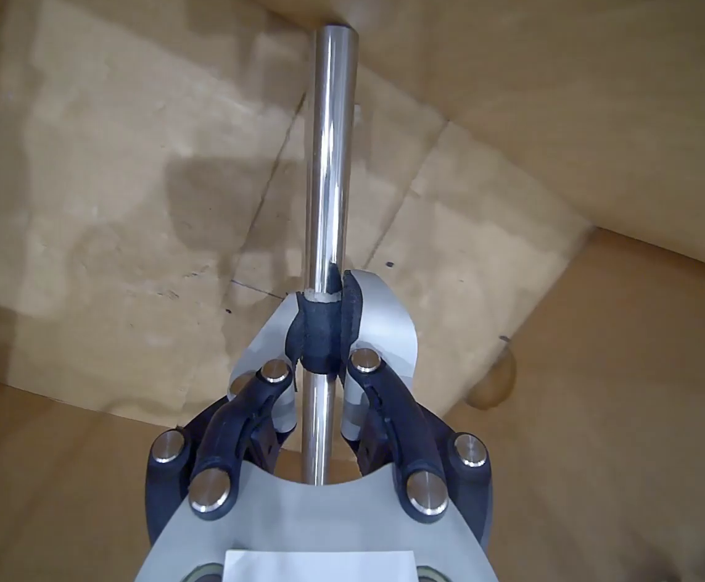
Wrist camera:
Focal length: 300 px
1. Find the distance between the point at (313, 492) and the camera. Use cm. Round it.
Approx. 6cm
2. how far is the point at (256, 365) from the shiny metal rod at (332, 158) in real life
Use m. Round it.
Approx. 0.08m
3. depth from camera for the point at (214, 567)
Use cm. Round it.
Approx. 5cm
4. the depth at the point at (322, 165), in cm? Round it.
Approx. 12cm
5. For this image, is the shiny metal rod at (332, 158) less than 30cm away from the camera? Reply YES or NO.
YES
